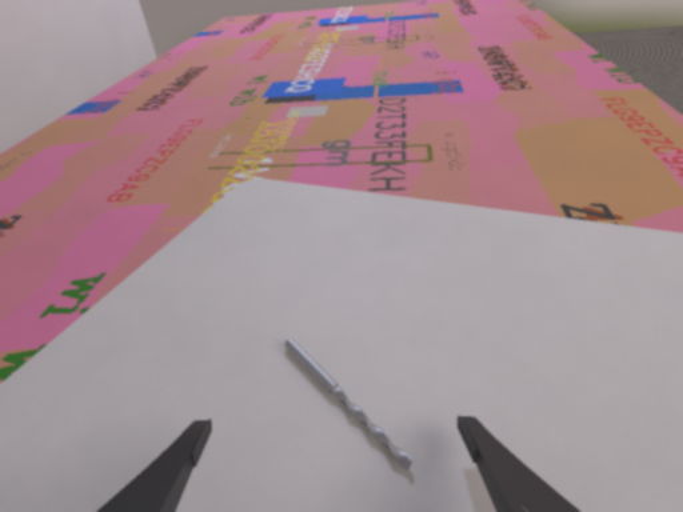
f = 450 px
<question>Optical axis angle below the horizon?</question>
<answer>37°</answer>
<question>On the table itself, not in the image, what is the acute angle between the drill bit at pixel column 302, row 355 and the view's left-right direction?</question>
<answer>51°</answer>
